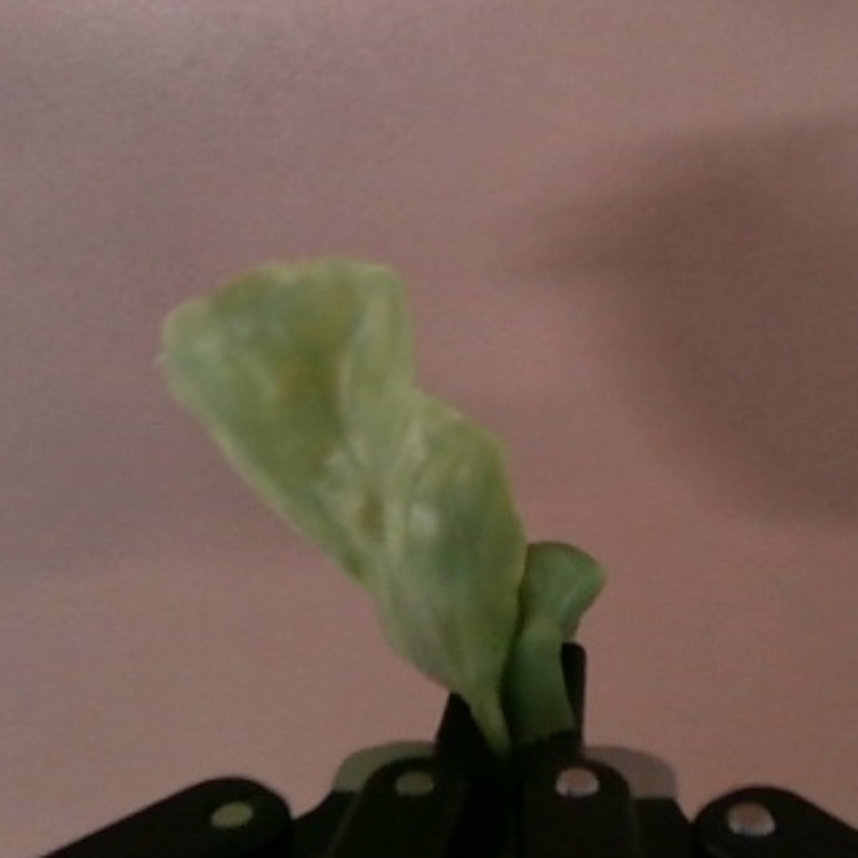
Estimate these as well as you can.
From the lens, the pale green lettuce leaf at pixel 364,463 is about 5.5 inches away.
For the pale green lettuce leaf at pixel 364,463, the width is 1.1 inches.
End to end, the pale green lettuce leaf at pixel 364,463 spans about 2.5 inches.
